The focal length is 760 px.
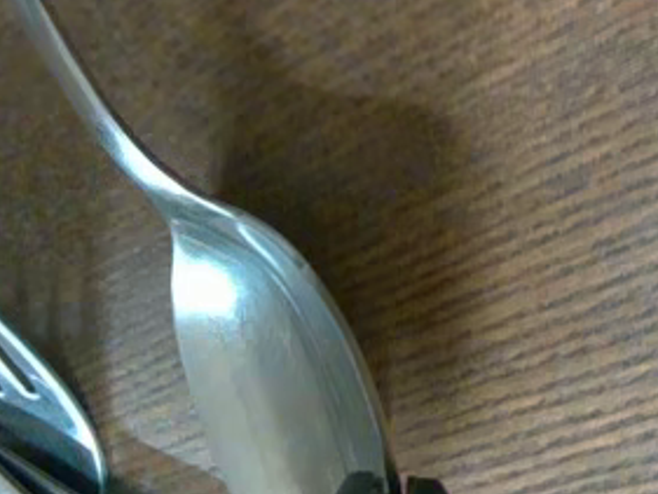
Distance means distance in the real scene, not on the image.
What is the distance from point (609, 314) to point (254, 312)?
0.161ft

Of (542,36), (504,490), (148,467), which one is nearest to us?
(542,36)

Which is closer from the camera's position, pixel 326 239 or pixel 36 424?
pixel 326 239

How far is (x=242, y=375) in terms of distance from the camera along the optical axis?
115 mm

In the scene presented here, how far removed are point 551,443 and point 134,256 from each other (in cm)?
6.7

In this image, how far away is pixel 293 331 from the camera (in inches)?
4.29

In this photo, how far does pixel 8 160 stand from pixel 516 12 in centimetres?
7.9

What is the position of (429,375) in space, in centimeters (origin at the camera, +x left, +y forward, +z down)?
(-1.5, 10.8, 1.8)

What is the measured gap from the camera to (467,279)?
10.1 centimetres

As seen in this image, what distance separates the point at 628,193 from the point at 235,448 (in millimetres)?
70

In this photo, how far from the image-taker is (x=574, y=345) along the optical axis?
9.9 cm

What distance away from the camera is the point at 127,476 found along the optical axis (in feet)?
0.43

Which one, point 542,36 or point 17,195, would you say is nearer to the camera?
point 542,36

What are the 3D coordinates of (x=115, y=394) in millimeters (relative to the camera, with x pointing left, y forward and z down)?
(34, 127, 24)

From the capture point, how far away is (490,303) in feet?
0.33

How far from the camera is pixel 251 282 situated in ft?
0.36

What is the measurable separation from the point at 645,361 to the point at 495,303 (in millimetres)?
21

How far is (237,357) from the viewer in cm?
11.4

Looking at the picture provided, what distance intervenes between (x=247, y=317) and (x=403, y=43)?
45mm

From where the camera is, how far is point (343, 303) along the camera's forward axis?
108mm

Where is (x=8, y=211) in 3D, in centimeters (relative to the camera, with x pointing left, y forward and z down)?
(5.0, 12.2, -0.6)

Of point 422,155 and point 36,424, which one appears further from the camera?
point 36,424

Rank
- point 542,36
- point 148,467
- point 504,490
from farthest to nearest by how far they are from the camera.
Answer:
point 148,467 > point 504,490 > point 542,36
